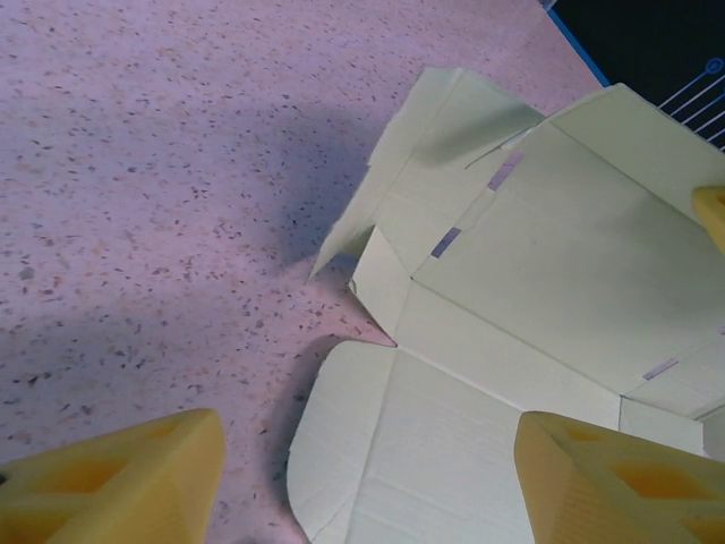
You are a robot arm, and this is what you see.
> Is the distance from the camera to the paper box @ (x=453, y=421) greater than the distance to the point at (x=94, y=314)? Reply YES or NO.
YES
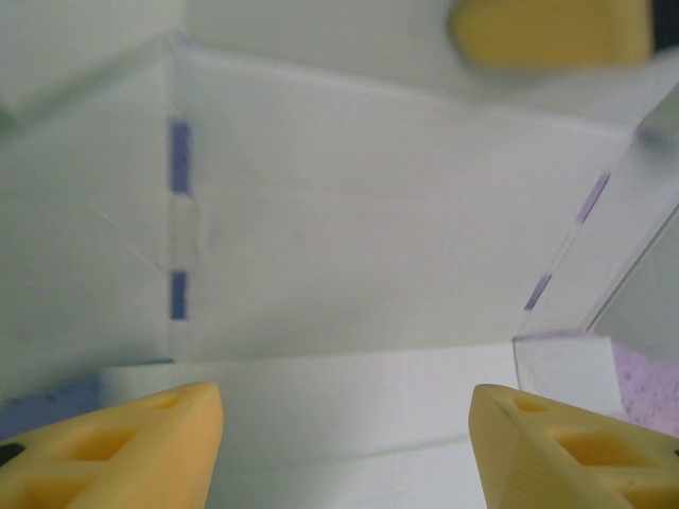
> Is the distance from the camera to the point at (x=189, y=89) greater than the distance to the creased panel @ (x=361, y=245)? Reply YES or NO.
NO
